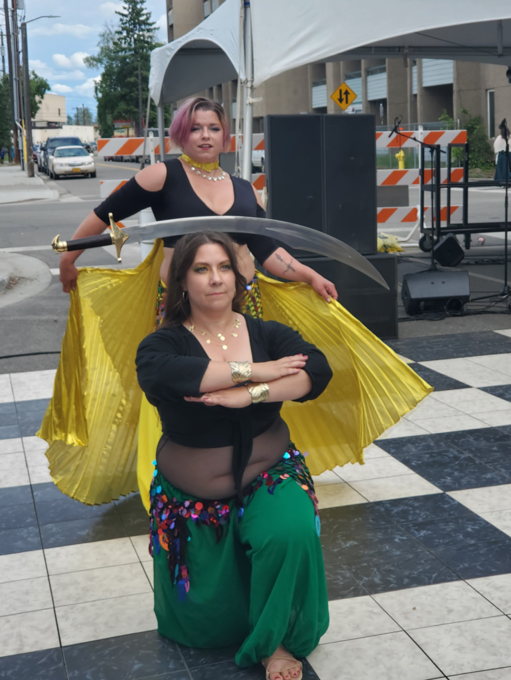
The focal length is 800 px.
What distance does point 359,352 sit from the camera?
3.40 m

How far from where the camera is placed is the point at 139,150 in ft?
38.5

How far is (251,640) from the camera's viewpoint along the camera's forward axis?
8.16ft

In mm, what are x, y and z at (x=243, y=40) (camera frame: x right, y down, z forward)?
(-95, -2452, 6566)

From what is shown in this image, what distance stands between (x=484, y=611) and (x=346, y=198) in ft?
15.7

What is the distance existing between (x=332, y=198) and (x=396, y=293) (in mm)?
1010

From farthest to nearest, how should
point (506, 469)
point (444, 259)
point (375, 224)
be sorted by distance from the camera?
point (444, 259) > point (375, 224) > point (506, 469)

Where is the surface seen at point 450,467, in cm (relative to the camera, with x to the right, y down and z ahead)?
(105, 68, 429)

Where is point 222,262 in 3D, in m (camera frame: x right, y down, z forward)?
(-0.10, -0.24, 2.54)

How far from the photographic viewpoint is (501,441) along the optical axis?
466 centimetres

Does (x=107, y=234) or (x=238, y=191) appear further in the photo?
(x=238, y=191)

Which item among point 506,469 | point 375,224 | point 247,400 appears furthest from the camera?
point 375,224

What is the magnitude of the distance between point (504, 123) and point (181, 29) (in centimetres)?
5617

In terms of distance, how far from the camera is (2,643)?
2.81m

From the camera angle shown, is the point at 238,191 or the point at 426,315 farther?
the point at 426,315

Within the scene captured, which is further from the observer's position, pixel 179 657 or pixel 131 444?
pixel 131 444

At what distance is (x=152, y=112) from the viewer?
79.2 meters

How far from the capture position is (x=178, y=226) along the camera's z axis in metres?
2.50

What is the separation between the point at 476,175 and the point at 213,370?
29204 mm

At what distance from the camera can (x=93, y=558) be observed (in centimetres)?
343

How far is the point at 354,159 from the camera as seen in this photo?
710 centimetres

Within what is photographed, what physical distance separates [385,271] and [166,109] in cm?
5349

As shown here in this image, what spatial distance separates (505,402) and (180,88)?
738cm
